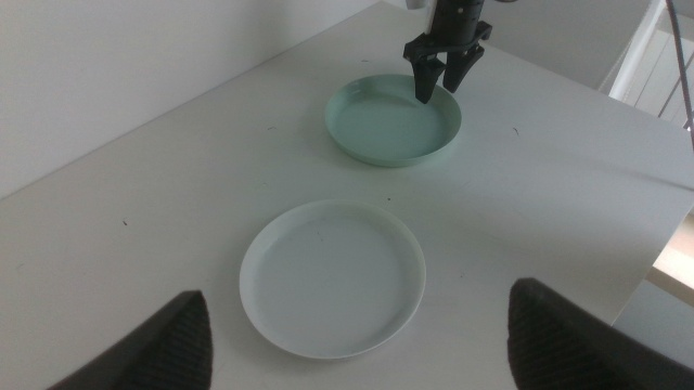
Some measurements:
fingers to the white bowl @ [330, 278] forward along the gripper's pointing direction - 13.6 inches
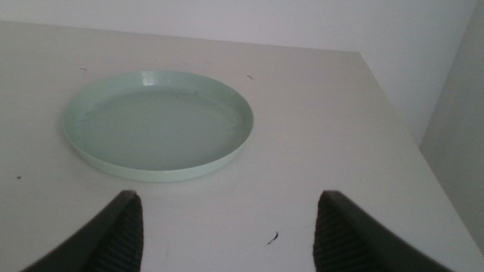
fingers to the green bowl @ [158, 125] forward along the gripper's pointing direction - 11.3 inches
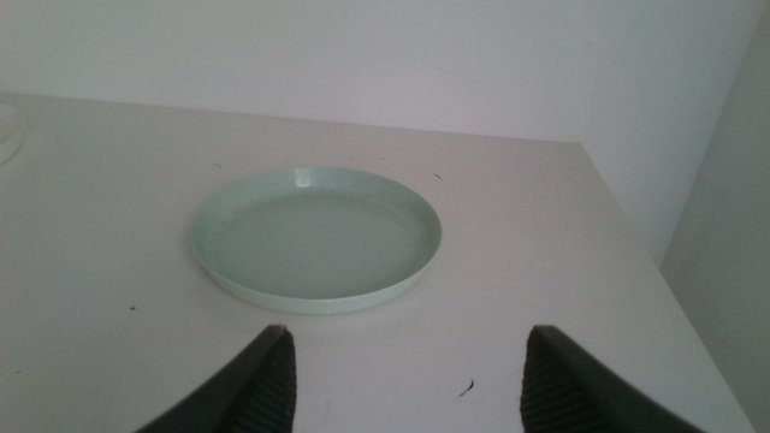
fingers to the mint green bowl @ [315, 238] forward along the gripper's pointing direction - 11.3 inches
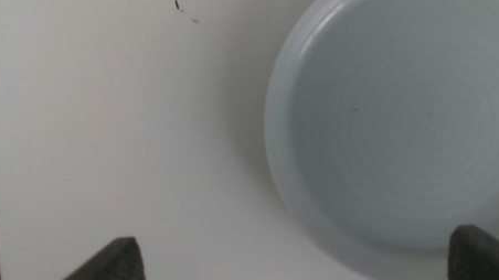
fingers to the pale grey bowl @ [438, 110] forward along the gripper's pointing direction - 6.2 inches
